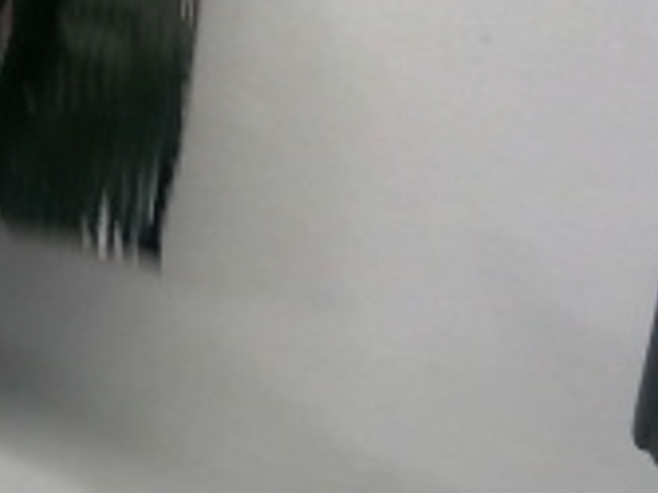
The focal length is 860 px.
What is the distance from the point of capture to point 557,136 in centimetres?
18.0

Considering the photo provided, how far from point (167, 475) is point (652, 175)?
0.357 ft

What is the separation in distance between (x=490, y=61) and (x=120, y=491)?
0.378 ft

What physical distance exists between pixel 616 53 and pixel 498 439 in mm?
90

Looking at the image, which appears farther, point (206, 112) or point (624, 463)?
point (206, 112)

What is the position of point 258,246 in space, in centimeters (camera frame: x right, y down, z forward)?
(-1.4, 0.0, 15.9)

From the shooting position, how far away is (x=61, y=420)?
0.138m

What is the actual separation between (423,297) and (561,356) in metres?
0.025

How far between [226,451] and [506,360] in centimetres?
5.1

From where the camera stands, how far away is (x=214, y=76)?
0.579ft

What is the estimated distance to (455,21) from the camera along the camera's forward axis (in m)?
0.192

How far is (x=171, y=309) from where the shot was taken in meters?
0.151

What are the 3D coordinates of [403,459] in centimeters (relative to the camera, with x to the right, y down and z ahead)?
(1.1, 3.5, 14.4)

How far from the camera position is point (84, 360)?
14.4cm

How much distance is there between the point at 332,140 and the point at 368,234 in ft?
0.072

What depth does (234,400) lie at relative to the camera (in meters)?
0.145

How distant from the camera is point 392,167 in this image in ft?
0.562

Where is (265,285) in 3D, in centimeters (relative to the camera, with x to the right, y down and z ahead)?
(-1.2, 0.7, 15.5)

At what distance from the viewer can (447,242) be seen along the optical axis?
165 millimetres

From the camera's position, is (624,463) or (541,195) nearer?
(624,463)
